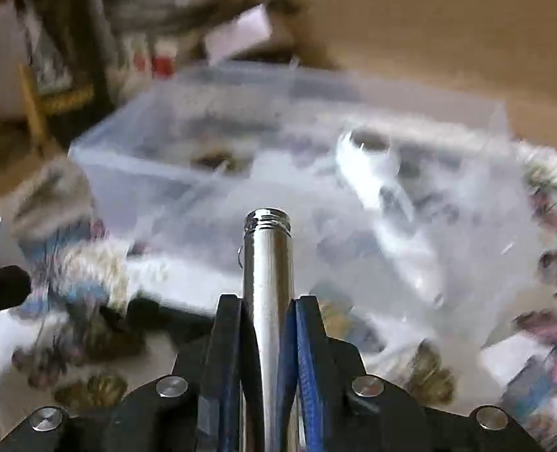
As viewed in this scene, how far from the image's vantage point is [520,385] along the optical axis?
17.2cm

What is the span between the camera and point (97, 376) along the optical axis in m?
0.19

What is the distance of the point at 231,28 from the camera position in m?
0.36

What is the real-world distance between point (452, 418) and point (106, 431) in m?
0.07

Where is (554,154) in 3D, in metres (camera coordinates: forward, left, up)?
(0.311, -0.258, 0.064)

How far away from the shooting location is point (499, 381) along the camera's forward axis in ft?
0.58

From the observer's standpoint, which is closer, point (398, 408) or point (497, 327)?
point (398, 408)

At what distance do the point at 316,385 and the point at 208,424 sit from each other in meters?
0.02

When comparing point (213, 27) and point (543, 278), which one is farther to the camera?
point (213, 27)

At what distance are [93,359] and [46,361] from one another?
0.03 meters

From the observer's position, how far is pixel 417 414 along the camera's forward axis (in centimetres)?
7.1

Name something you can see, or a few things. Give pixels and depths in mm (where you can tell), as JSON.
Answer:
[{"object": "silver metal tube", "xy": [270, 366], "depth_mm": 100}, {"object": "clear plastic bin", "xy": [156, 175]}]

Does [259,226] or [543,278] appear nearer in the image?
[259,226]

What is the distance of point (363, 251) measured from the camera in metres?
0.19

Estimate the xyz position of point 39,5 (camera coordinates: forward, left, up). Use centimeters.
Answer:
(27.9, 21.4, 19.7)

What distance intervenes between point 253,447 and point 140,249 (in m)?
0.19

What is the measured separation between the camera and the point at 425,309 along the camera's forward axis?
0.642 feet

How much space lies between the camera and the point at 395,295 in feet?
0.65
